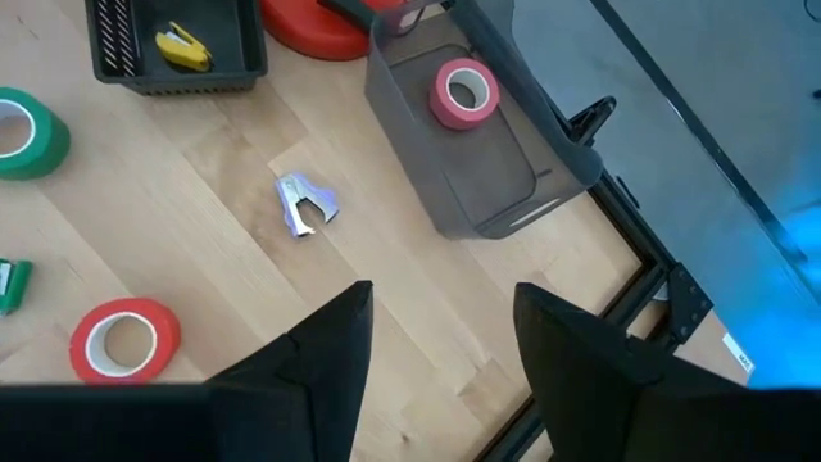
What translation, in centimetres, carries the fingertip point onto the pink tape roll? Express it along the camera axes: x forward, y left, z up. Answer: (28.2, -4.1, 16.7)
